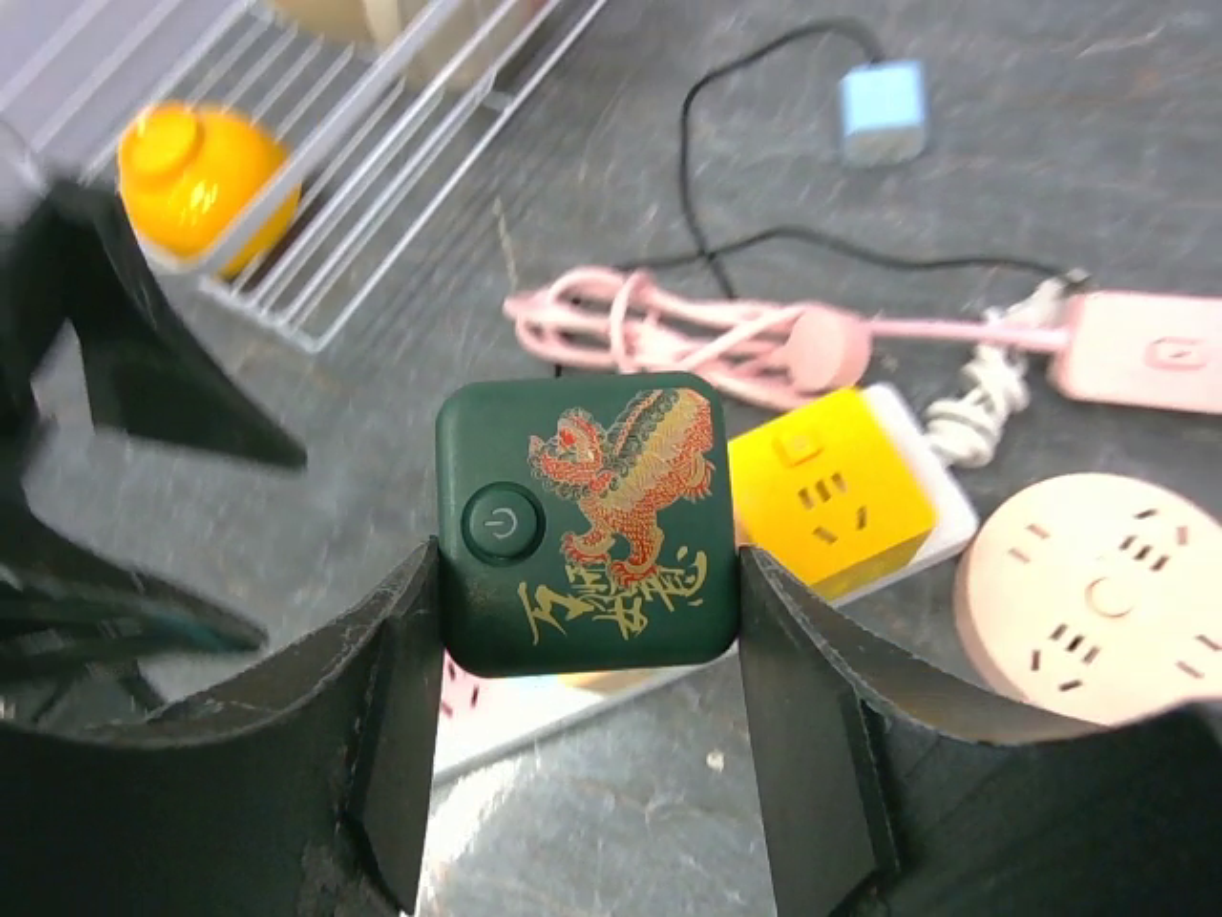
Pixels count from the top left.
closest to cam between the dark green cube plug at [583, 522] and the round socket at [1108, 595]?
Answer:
The dark green cube plug is nearer.
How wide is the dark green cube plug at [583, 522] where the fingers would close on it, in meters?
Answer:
Looks like 0.055 meters.
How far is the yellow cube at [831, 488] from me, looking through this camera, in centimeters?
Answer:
Somewhere near 25.7 centimeters.
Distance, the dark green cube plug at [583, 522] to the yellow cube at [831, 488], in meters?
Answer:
Roughly 0.144 meters in a straight line.
